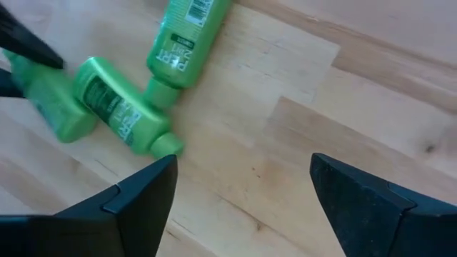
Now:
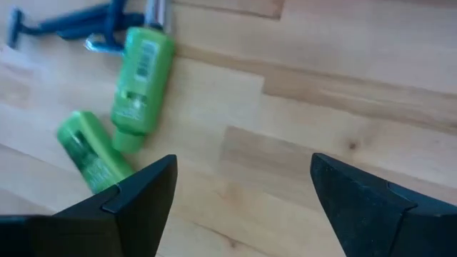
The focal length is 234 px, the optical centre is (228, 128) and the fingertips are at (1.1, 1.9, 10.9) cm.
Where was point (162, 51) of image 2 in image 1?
out of view
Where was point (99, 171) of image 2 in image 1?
[129, 115]
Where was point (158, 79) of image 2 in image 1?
[211, 26]
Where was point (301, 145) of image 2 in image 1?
[366, 135]
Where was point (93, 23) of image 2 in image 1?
out of view
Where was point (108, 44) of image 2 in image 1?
out of view
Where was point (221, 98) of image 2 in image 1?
[280, 63]
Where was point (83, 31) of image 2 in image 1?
out of view
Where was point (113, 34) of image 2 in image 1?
out of view
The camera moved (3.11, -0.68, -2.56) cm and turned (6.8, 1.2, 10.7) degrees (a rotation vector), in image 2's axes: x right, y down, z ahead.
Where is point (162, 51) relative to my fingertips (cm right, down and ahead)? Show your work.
In image 1: out of view, so can't triangulate
Depth ~ 17.9 cm
Right of the camera = (x - centre x) * depth / focal length = (162 - 228) * 17.9 / 234 = -5.0 cm
Down from the camera = (y - centre y) * depth / focal length = (51 - 128) * 17.9 / 234 = -5.9 cm
Offset = (right, down, depth) - fingertips = (-5.0, -5.9, 17.9) - (1.1, 1.9, 10.9) = (-6.1, -7.8, 7.0) cm
If I closed now, would that point be between the fingertips? no
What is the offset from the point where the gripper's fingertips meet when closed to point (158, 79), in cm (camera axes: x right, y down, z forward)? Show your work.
In image 1: (211, 26)
Lens distortion: small
Without the rotation = (211, 26) rotated by (-6.8, -1.2, -10.7) degrees = (191, 62)
Shift in x = 191 - 158 = 33 px
Pixels from centre = 191 - 228 = -37 px
Depth = (focal length * move right - pixels from centre * move ahead) / shift = (234 * 3.11 - (-37) * (-2.56)) / 33 = (727.74 - 94.72) / 33 = 633.02 / 33 = 19.2 cm
Right of the camera = (x - centre x) * depth / focal length = (158 - 228) * 19.2 / 234 = -5.7 cm
Down from the camera = (y - centre y) * depth / focal length = (79 - 128) * 19.2 / 234 = -4.0 cm
Offset = (right, down, depth) - fingertips = (-5.7, -4.0, 19.2) - (1.1, 1.9, 10.9) = (-6.8, -5.9, 8.3) cm
If I closed now, would that point be between the fingertips? no
